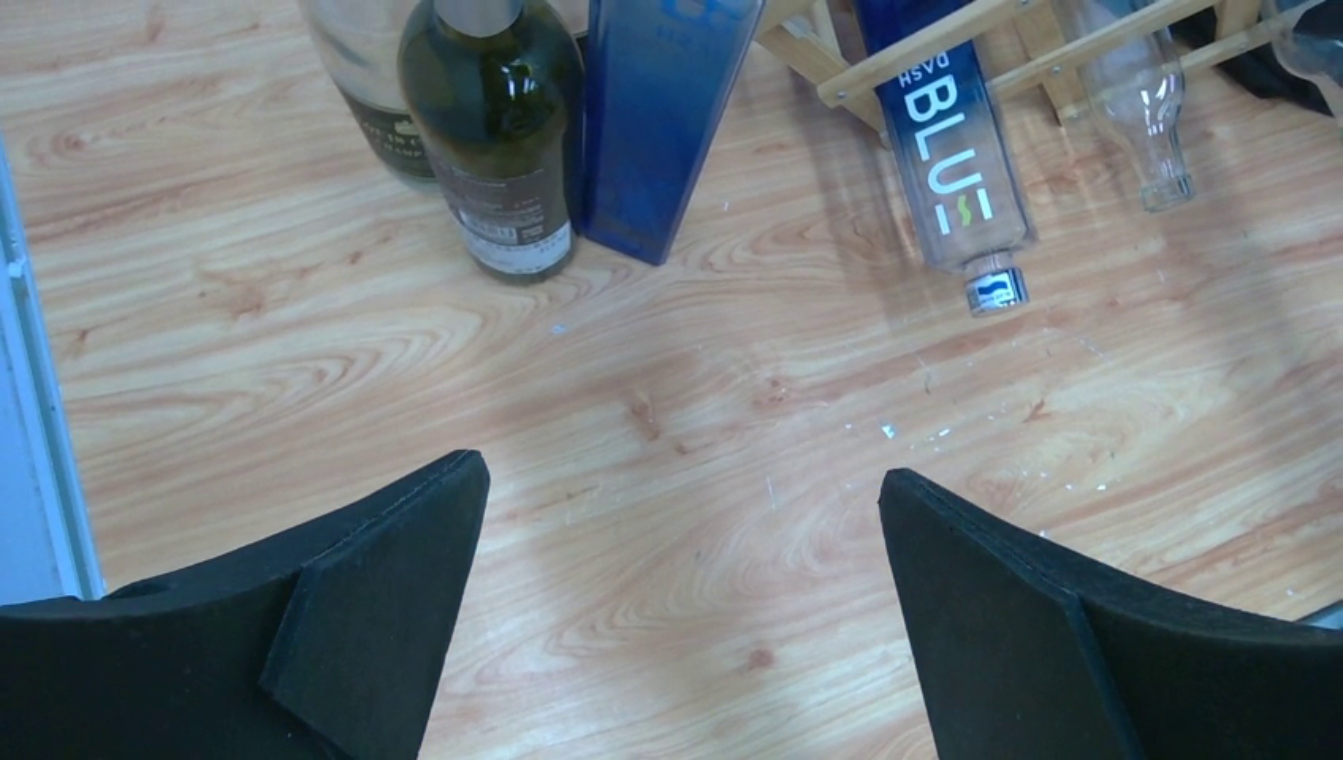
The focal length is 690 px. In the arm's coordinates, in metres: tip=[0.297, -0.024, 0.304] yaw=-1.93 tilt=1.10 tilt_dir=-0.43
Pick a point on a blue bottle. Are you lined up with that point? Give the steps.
Blue bottle: pixel (669, 46)
Spot straight below the gripper: (621, 514)
Gap right in the image ≈ 0.002 m
Gap up in the image ≈ 0.166 m
Image right, in the arm's axes = (cos(yaw), sin(yaw)) = (cos(-1.93), sin(-1.93)) = (-0.352, -0.936)
Image up, in the arm's axes = (-sin(yaw), cos(yaw)) = (0.936, -0.352)
Move = gap right × image right + gap up × image up = 0.002 × (-0.352, -0.936) + 0.166 × (0.936, -0.352) = (0.155, -0.060) m
Target = tip + move = (0.297, -0.024) + (0.155, -0.060) = (0.452, -0.084) m
Length of the move = √(0.155² + (-0.060)²) = 0.166 m
Lined up (within 0.02 m)? 0.166 ≥ 0.02, so no
